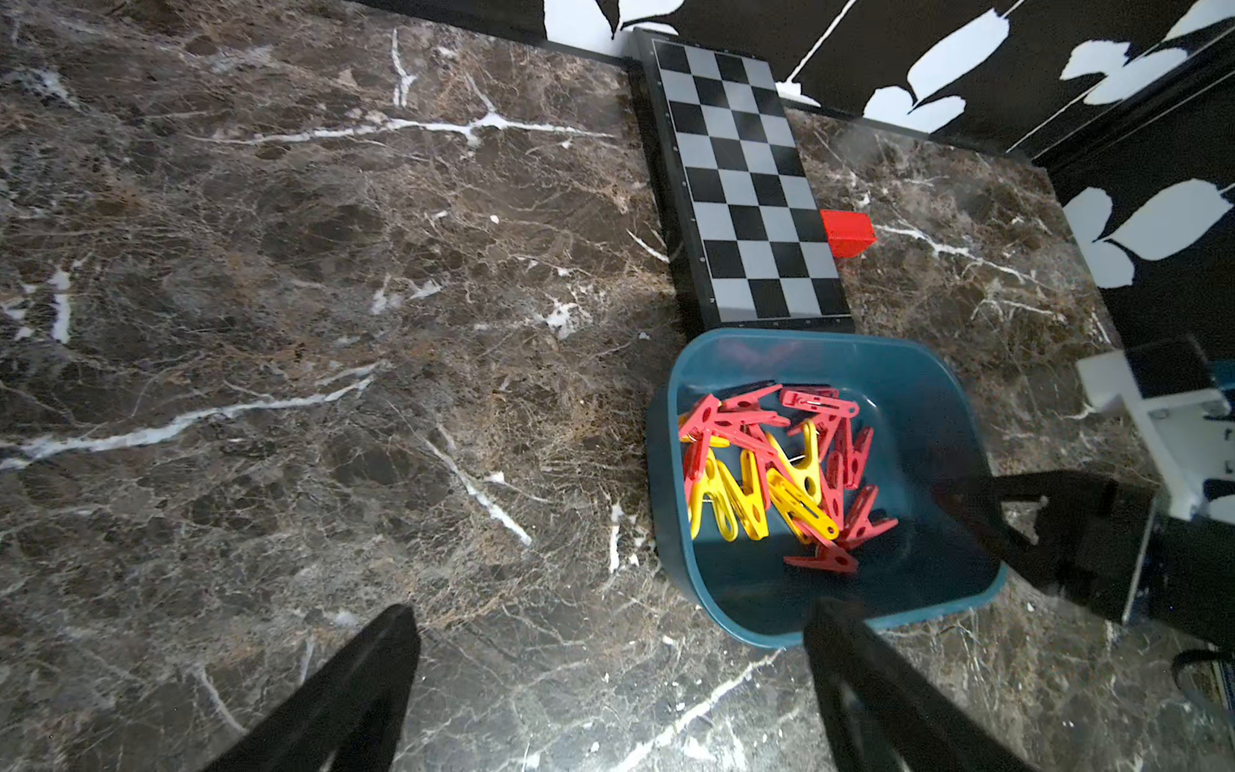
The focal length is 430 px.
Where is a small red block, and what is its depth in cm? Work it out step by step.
Position in the image: (847, 231)
Endpoints: (844, 211), (856, 255)
Span in pixels = √((856 − 844)² + (255 − 211)²) = 46 px
Real span ≈ 4.1 cm
Distance from the camera = focal length × real span / span in pixels = 430 × 4.1 / 46 = 38.3 cm
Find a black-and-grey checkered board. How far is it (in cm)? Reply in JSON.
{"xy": [747, 179], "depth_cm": 36.9}
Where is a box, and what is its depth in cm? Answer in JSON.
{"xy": [935, 436], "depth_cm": 33.2}
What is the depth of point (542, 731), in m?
0.23
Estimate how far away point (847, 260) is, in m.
0.42
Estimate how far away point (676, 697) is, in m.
0.26
